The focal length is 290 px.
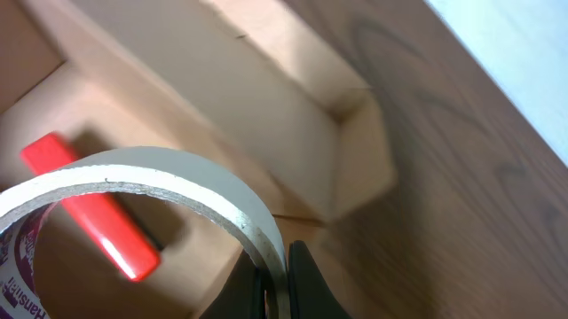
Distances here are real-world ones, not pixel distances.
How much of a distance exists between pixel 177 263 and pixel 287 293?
155mm

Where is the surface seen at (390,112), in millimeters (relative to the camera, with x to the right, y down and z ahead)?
(112, -47, 294)

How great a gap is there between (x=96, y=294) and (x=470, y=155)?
1.234 ft

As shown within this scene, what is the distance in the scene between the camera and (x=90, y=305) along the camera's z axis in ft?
0.61

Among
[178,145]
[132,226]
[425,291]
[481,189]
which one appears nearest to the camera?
[132,226]

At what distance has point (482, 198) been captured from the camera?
322 mm

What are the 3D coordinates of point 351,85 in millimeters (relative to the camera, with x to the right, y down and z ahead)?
(58, -60, 236)

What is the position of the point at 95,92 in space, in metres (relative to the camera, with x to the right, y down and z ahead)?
(-0.132, -0.047, 0.203)

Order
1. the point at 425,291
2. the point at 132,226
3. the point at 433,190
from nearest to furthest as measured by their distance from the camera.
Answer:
the point at 132,226 → the point at 425,291 → the point at 433,190

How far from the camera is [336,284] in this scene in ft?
0.81

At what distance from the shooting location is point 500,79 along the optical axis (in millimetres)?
354

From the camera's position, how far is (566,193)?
0.38 meters

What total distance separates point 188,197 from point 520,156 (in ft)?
1.41

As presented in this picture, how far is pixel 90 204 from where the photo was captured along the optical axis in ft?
0.53

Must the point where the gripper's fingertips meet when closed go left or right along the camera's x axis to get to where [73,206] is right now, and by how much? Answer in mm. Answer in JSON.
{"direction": "left", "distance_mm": 116}

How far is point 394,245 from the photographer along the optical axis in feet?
0.90

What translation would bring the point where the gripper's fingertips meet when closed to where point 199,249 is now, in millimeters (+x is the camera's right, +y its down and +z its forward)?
(-61, 33, 118)

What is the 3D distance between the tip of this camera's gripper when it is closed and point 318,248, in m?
0.16

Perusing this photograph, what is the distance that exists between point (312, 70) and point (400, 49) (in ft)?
0.46

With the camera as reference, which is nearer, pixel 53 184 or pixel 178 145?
pixel 53 184

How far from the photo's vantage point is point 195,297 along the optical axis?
0.21 meters

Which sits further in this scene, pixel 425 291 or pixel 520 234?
pixel 520 234

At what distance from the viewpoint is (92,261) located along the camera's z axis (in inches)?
7.44

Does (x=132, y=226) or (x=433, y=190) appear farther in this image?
(x=433, y=190)

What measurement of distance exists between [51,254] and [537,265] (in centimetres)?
48.1

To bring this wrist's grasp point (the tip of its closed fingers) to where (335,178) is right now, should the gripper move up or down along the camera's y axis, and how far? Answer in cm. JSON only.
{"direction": "up", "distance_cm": 2.2}

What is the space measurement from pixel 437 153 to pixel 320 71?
169 mm
